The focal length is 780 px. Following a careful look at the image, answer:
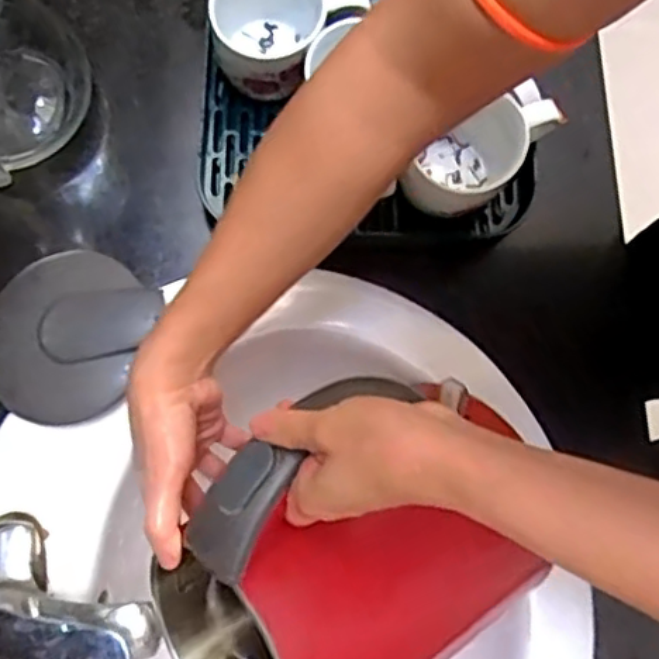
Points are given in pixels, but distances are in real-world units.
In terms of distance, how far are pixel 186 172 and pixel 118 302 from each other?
124mm

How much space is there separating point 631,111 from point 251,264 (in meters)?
0.355

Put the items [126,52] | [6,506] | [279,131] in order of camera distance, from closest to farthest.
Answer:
[279,131] → [6,506] → [126,52]

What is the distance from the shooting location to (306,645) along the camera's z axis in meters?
0.406

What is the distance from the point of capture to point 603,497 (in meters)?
0.331

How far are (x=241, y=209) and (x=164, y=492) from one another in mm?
160

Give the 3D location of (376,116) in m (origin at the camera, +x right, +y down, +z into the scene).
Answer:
(0.022, -0.101, 0.368)

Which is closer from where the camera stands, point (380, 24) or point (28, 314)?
point (380, 24)

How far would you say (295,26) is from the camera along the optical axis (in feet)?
1.925

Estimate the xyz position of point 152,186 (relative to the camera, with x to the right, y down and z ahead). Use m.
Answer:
(-0.138, -0.112, 0.599)

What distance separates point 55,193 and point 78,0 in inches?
6.37

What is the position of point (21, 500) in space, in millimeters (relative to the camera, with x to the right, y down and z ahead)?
(-215, 119, 538)

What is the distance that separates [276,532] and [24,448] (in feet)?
0.780

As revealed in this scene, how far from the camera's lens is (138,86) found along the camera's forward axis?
0.609 meters

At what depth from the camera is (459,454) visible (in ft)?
1.107

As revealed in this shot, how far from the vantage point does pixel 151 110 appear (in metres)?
0.609

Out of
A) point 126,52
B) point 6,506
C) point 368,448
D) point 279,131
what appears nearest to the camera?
point 368,448

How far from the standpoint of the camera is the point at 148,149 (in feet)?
1.977

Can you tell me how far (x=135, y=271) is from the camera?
0.585 metres

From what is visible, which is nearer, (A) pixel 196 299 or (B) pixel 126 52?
(A) pixel 196 299

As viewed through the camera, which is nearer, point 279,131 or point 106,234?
point 279,131

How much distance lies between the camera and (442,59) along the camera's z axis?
1.154 ft

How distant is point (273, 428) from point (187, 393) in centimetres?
7.2
